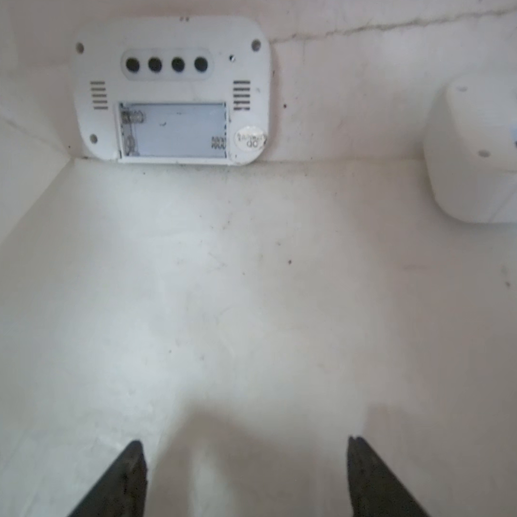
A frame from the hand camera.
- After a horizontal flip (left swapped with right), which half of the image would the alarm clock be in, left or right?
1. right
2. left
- 1
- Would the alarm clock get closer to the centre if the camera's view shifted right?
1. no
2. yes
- 1
